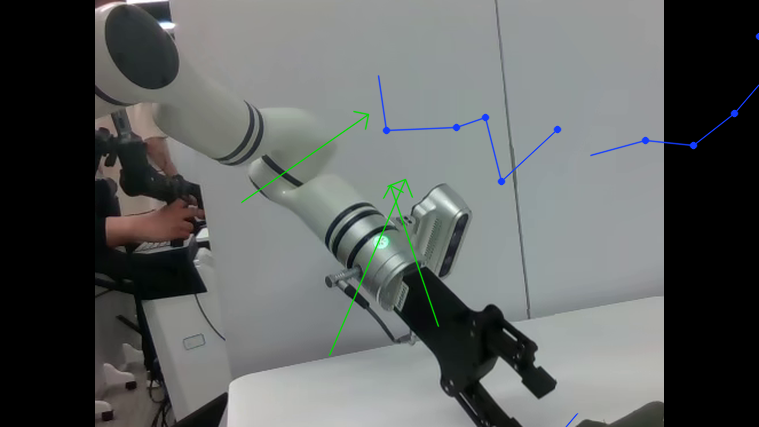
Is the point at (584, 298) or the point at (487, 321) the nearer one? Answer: The point at (487, 321)
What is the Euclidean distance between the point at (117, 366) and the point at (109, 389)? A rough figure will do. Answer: About 7 inches
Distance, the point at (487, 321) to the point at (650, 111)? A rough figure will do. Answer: About 21 inches
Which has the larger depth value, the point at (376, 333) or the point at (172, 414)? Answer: The point at (172, 414)
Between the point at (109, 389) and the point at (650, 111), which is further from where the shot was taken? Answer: The point at (109, 389)
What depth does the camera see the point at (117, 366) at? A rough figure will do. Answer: About 131 inches
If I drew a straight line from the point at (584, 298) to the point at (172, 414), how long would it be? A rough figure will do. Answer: About 51 inches
